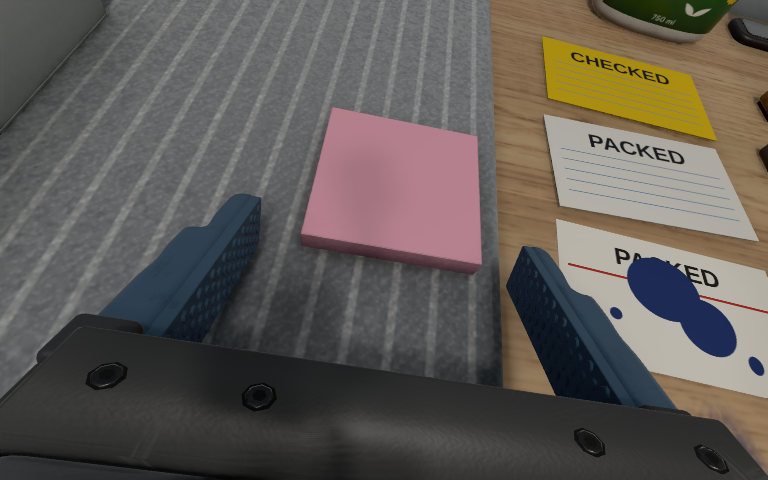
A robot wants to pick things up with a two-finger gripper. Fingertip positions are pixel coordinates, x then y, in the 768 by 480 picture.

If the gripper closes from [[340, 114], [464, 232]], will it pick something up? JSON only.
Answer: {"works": false, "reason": "finger_hits_object"}

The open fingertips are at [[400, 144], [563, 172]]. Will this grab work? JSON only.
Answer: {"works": false, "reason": "finger_hits_object"}

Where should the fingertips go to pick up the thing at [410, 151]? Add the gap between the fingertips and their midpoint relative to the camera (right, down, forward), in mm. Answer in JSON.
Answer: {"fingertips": [[301, 171], [487, 206]], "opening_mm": 90, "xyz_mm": [6, -24, 188]}

